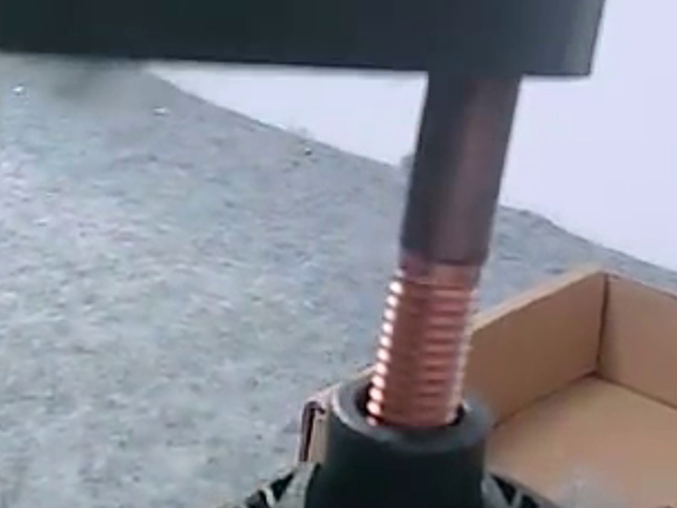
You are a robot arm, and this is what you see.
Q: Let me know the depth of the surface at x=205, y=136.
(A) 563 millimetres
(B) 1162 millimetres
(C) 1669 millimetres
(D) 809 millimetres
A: A
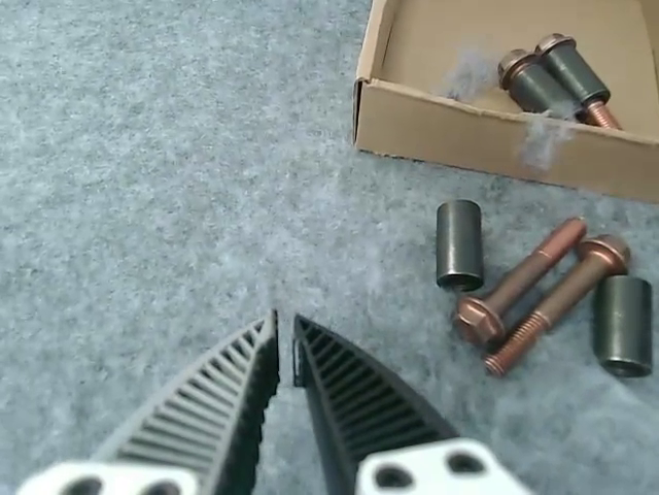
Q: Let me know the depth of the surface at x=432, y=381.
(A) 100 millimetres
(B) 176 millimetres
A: B
